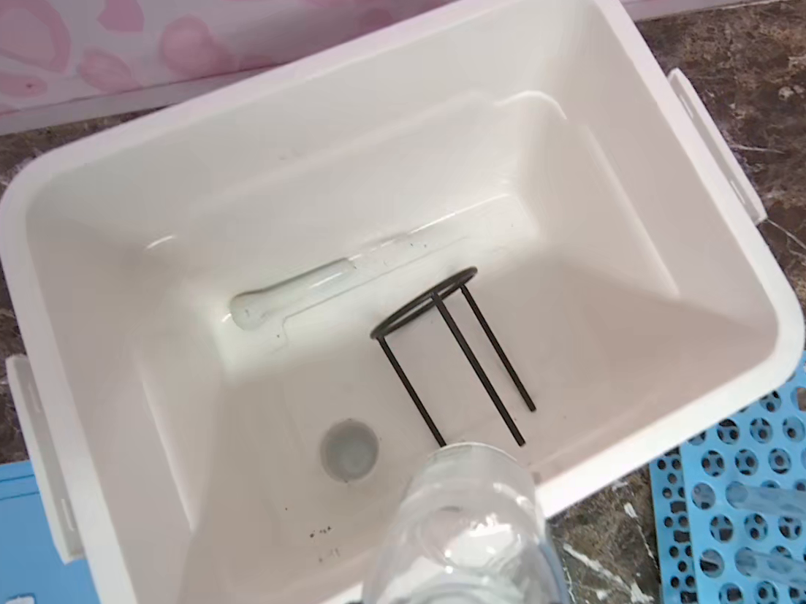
**Which side of the white storage box at pixel (x=709, y=219) do I nudge, right or left, so it ends up farther from the middle of the image?**
left

**With y measured upward from the image's bottom edge, which of the white cup or the white pestle comes first when sorting by y descending?**
the white pestle

